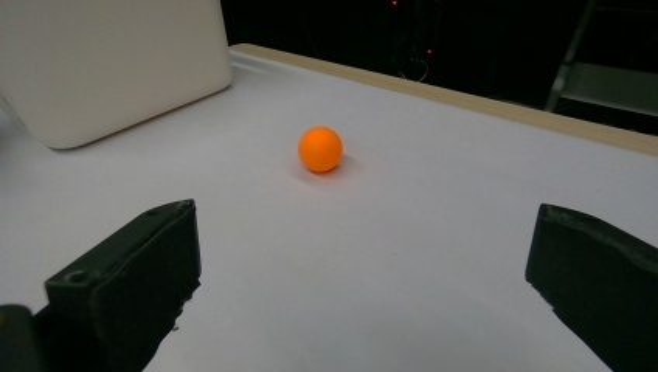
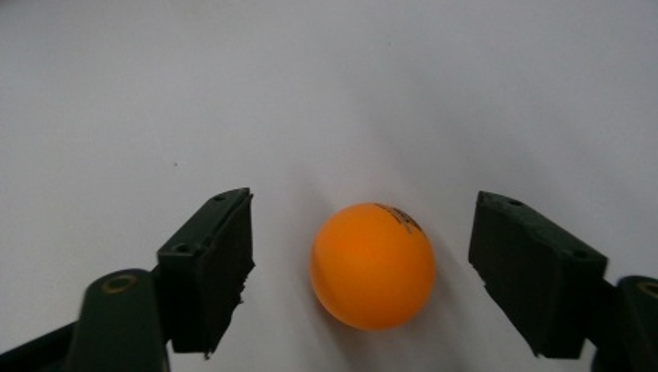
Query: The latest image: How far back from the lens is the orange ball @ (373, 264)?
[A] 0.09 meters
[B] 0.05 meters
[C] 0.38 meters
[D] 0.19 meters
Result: [A]
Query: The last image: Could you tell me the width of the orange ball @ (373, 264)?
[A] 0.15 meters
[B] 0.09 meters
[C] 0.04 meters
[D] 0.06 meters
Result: [C]
